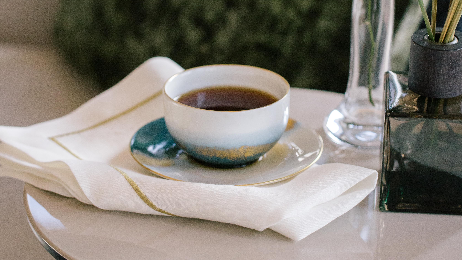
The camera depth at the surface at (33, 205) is 47.6 cm.
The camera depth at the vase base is 58.1 cm.
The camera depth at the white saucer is 49.3 cm.
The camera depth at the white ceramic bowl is 47.5 cm.
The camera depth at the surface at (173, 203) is 44.5 cm.
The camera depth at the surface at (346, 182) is 45.8 cm.
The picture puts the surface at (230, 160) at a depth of 49.2 cm.
